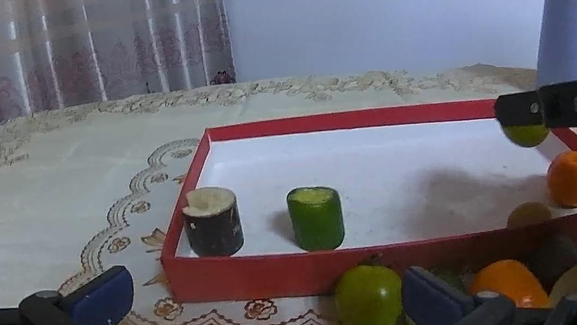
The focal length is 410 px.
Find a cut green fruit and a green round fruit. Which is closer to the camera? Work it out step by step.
Cut green fruit: pixel (313, 207), depth ≈ 23.4 cm
Green round fruit: pixel (368, 291), depth ≈ 17.9 cm
Comparison: 17.9 < 23.4
Closer to the camera: green round fruit
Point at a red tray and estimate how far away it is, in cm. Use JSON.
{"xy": [238, 277], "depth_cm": 20.8}
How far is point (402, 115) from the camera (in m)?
0.37
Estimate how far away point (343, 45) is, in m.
1.16
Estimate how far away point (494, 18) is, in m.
0.92
